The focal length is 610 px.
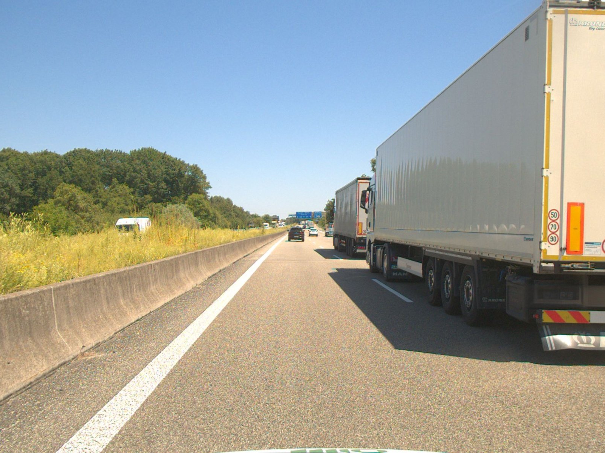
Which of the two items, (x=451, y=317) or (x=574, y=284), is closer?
(x=574, y=284)

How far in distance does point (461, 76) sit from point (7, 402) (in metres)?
8.36

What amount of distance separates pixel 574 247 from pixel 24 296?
5.58 metres

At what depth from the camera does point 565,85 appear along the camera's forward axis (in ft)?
21.0

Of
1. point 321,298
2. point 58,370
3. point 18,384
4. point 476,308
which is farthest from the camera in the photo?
point 321,298

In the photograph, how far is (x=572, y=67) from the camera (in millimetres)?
6314

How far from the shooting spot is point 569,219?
6292mm

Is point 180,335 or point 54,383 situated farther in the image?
point 180,335

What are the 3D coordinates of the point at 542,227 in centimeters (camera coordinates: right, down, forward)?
(271, 1, 689)

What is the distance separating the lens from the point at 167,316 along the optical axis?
10.5 meters

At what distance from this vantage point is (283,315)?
10686 mm

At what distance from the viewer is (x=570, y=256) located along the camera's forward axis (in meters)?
6.27

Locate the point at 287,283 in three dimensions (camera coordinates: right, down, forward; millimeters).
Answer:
(-429, 1514, 16951)

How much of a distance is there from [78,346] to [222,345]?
5.96ft

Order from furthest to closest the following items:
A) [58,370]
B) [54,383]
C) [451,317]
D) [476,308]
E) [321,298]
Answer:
[321,298]
[451,317]
[476,308]
[58,370]
[54,383]

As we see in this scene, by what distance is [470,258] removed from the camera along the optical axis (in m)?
9.85

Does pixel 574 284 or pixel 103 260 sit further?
pixel 103 260

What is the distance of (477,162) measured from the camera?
9.50m

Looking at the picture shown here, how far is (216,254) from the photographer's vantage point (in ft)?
70.9

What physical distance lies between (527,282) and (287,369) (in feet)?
12.0

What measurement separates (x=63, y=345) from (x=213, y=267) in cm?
1298

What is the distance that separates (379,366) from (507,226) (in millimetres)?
2728

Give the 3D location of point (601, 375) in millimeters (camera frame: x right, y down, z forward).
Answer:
(3076, 1468, 6266)
